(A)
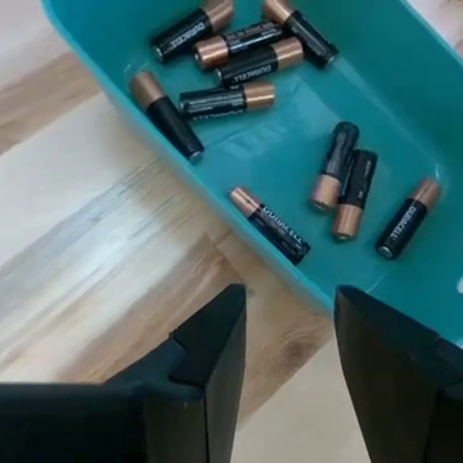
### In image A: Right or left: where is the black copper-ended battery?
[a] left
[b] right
[b]

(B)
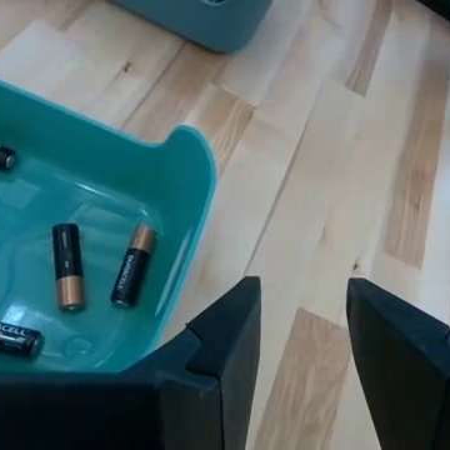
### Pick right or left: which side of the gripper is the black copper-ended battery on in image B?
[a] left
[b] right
[a]

